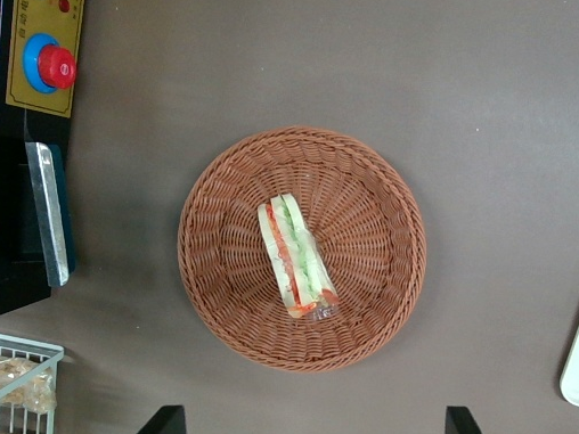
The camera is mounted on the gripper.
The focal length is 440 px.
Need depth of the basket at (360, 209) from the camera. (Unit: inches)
21.4in

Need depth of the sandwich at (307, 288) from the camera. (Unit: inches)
18.8in

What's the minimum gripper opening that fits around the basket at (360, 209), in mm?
290mm

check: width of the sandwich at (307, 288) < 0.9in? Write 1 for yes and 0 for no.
0

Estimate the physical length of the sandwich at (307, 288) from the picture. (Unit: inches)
5.9in

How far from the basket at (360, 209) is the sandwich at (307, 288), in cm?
13.0cm

